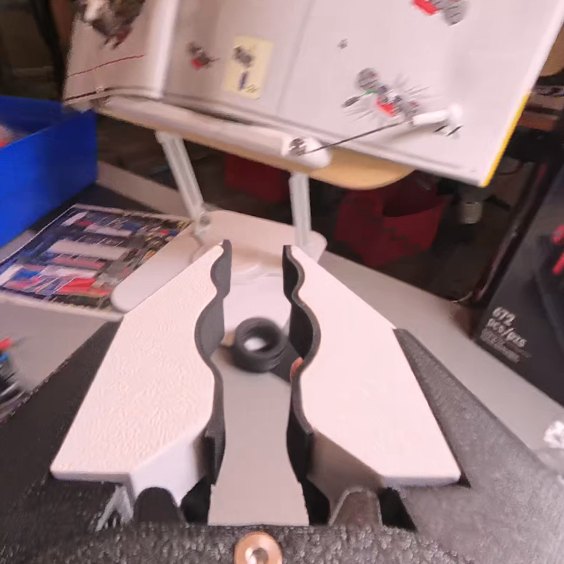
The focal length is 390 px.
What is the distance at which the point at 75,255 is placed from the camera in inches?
16.48

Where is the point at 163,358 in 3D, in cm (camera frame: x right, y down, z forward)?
(-2.6, 1.6, 8.3)

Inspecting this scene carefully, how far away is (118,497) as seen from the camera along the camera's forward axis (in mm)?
59

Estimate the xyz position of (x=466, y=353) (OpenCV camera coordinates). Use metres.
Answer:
(0.160, 0.063, 0.354)

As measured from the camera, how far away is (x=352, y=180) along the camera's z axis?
26.5 cm

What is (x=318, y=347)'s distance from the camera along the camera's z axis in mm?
90

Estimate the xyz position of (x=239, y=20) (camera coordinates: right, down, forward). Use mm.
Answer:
(-30, -175, 261)

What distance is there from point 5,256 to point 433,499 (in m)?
0.475

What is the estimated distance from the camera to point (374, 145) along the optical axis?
0.812 ft

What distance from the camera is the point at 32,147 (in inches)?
16.76

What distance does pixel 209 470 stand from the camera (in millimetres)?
76

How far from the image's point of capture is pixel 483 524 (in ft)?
0.192

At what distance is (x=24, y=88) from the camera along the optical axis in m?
3.433
